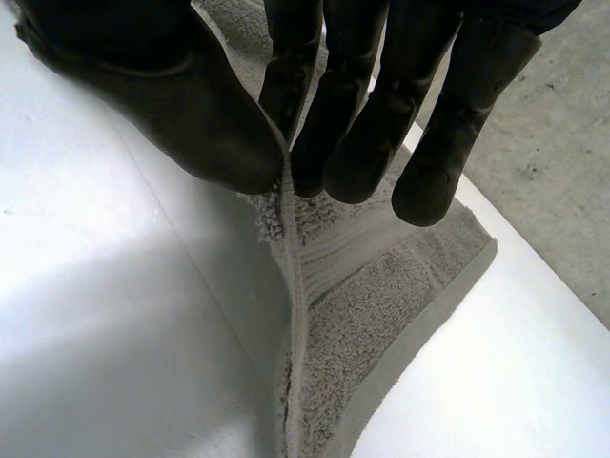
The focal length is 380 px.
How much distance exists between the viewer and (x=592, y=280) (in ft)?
1.76

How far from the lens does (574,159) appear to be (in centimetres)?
52.6

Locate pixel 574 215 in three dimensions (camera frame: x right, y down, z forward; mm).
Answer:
(393, -15, 537)

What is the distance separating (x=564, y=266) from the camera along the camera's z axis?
1.818 feet

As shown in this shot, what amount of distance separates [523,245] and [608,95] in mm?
224

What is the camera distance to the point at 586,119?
0.51m

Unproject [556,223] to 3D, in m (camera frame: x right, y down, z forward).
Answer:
(0.378, -0.003, 0.552)

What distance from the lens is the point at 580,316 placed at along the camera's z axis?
0.50 metres

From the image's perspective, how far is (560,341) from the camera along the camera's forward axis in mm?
403

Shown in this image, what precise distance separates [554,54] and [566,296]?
338 millimetres

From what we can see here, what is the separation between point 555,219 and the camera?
552 mm

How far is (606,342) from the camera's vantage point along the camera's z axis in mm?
486

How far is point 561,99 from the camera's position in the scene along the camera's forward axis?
0.52 meters

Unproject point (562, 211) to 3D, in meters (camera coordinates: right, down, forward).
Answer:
(0.382, -0.021, 0.544)

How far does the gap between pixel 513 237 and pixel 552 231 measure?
6.4 centimetres

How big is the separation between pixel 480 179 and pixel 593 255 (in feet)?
0.62
